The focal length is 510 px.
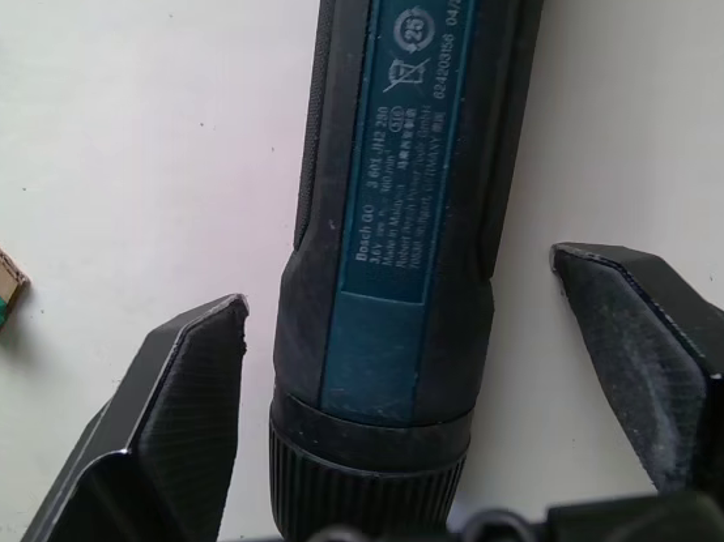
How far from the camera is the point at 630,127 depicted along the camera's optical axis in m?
0.096

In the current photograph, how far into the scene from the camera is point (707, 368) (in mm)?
61

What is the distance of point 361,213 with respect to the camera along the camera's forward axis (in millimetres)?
77

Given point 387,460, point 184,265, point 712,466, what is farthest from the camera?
point 184,265

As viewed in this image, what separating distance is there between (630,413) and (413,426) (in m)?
0.033

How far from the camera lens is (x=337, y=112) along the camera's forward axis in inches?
2.96

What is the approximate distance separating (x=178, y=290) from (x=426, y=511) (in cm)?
7.2

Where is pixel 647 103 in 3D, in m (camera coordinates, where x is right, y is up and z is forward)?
(0.054, 0.031, 0.095)

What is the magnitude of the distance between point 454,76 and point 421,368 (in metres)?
0.044

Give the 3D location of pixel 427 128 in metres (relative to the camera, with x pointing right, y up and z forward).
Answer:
(0.009, 0.020, 0.073)

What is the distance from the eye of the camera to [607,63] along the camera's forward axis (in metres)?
0.094

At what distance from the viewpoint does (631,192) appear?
99 mm

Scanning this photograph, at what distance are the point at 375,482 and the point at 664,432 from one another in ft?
0.146

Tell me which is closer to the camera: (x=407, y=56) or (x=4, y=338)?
(x=407, y=56)

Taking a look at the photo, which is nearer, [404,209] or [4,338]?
[404,209]

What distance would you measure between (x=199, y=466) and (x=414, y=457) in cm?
3.4

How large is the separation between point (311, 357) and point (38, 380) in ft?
0.300

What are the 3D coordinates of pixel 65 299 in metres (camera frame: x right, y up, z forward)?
(-0.074, -0.007, 0.127)

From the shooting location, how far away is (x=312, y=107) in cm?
8.0

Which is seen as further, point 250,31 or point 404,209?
point 250,31

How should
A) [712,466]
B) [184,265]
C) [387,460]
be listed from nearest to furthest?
[712,466] < [387,460] < [184,265]

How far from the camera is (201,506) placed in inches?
2.98

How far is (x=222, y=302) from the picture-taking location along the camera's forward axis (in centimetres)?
9.6
